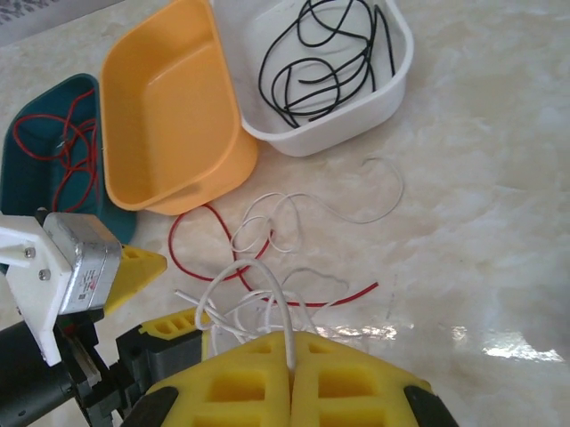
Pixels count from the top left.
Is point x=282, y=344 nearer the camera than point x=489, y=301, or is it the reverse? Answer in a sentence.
It looks like point x=282, y=344 is nearer.
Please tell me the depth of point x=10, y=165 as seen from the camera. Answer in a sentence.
That's 44.5 cm.
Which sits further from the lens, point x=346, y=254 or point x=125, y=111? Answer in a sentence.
Point x=125, y=111 lies farther out.
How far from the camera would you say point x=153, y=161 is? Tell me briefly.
Estimated at 42.9 cm.
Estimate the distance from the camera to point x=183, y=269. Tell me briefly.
Around 37.1 cm.
